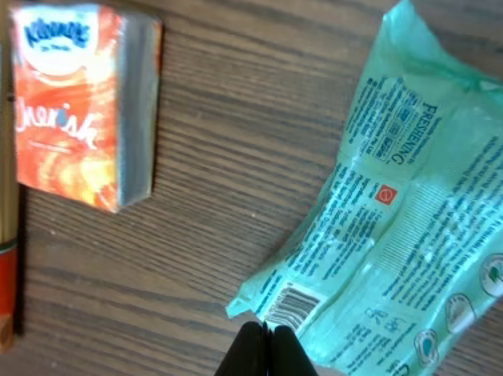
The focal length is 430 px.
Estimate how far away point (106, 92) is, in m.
0.15
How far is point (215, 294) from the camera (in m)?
0.19
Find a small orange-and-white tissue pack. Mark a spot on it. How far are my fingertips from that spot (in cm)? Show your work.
Where the fingertips would meet: at (270, 346), depth ~ 9.5 cm
Small orange-and-white tissue pack: at (86, 44), depth ~ 15.1 cm
Forward = object depth - fingertip depth = 15.1 - 9.5 = 5.6 cm
Right of the fingertips ~ -6.5 cm
Down from the fingertips ~ -8.5 cm
Straight-line distance = sqrt(forward**2 + right**2 + down**2) = sqrt(5.6**2 + (-6.5)**2 + (-8.5)**2) = 12.1 cm
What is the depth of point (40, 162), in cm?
17.0
